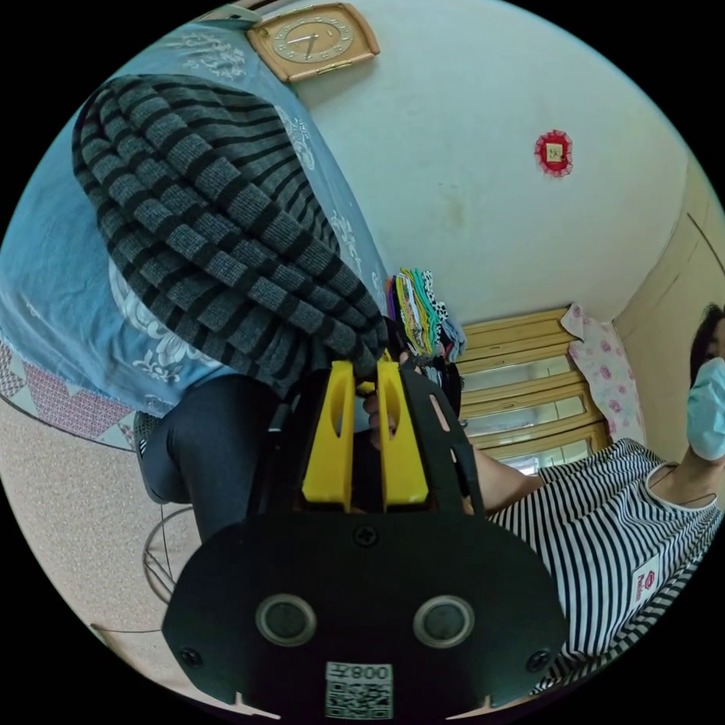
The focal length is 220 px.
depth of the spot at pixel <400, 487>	6 cm
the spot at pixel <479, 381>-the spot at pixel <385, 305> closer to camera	the spot at pixel <385, 305>
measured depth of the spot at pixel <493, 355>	190 cm
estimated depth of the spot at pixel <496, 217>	109 cm
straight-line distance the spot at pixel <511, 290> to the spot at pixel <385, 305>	134 cm
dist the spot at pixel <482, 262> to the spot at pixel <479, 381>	110 cm
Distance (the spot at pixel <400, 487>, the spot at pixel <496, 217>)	168 cm
